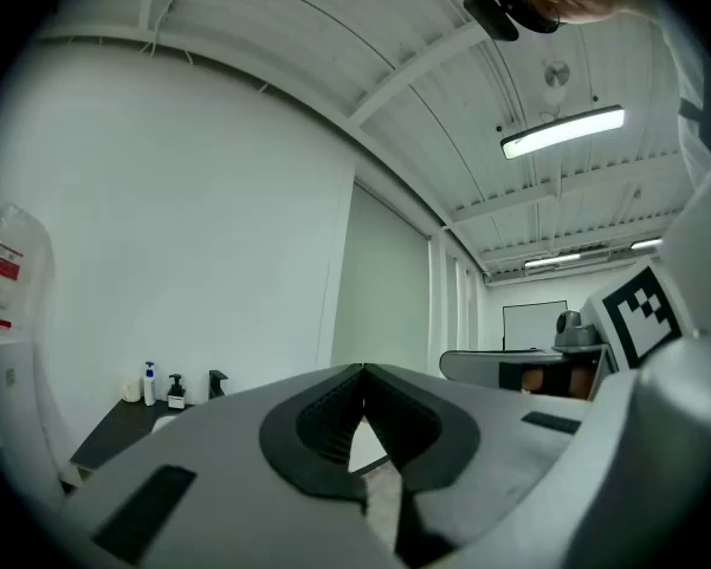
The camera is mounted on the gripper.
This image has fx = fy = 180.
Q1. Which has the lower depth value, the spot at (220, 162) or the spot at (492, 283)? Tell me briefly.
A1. the spot at (220, 162)

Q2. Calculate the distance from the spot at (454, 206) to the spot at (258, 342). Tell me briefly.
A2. Straight line: 2859 millimetres.

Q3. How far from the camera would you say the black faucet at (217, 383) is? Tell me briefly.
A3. Estimated at 573 millimetres.

